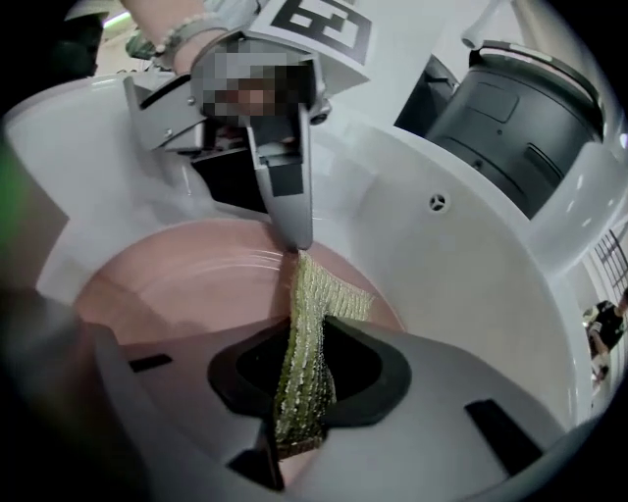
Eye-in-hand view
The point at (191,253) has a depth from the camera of 0.097 m.
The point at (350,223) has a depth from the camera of 0.209 m.
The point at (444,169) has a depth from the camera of 0.110 m.
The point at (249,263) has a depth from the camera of 0.125 m.
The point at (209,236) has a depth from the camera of 0.106 m.
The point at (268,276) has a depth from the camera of 0.129 m.
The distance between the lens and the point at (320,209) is 0.207 m.
